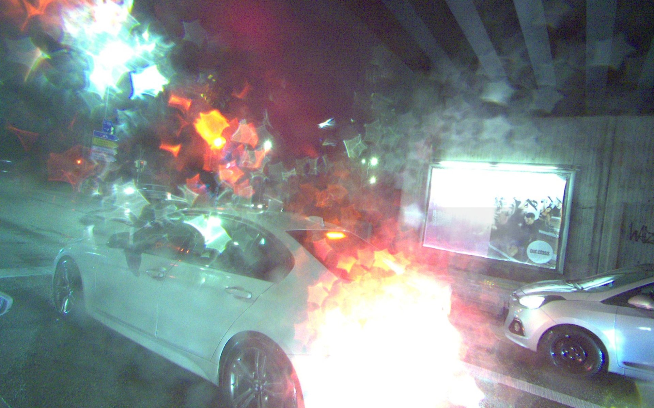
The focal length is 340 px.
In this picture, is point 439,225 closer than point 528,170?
No

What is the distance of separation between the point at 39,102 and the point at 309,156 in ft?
171

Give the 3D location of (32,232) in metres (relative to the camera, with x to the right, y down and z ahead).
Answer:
(-7.56, 0.47, 8.59)

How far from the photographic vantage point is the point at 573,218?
8992 millimetres

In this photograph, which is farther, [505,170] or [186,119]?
[186,119]

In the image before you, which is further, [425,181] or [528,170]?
[425,181]

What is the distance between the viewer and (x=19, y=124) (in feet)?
176

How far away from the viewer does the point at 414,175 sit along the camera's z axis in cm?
1119

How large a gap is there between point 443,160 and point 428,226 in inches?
82.5

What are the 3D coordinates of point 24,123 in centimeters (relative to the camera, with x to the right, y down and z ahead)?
(-4796, -1360, 5302)

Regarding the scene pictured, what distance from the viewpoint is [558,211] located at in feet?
29.9

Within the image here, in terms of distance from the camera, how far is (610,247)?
864 cm

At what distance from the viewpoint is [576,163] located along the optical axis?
9.06 metres

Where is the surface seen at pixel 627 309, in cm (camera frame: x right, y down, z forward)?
(332, 103, 374)

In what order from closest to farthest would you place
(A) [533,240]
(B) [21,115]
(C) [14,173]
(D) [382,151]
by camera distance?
(A) [533,240] → (C) [14,173] → (D) [382,151] → (B) [21,115]

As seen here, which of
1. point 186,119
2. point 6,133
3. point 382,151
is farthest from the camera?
point 186,119

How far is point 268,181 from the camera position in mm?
77236

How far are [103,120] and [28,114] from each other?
147 feet

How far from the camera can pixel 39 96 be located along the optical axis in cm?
5418

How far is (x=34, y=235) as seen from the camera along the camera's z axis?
26.6ft

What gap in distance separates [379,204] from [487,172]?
6484 millimetres

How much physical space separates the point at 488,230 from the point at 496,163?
75.1 inches

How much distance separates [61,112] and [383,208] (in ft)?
164
